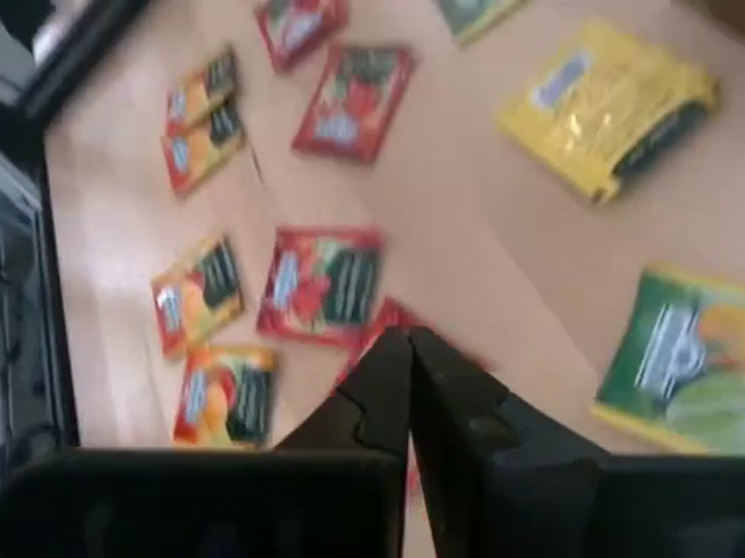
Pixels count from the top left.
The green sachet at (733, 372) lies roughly 0.14 meters from the fingertips.
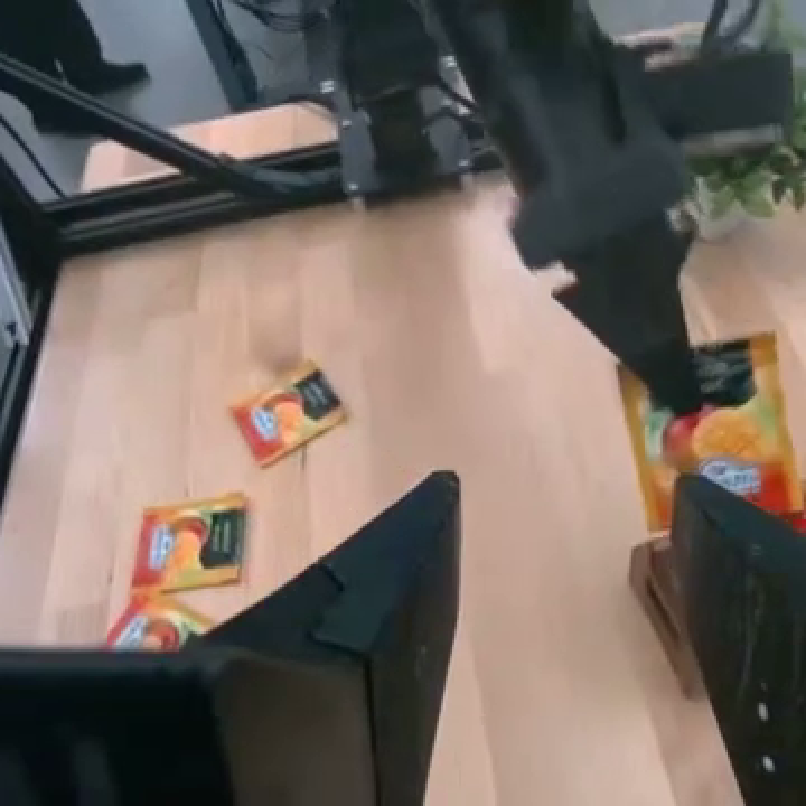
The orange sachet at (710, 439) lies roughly 0.21 meters from the fingertips.
